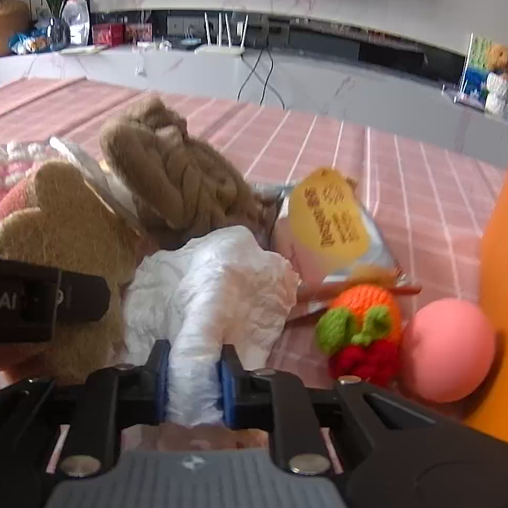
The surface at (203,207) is 5 cm above the table.
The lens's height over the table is 16 cm.
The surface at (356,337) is 4 cm above the table.
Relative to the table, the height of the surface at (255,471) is 10 cm.
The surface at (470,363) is 4 cm above the table.
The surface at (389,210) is 0 cm above the table.
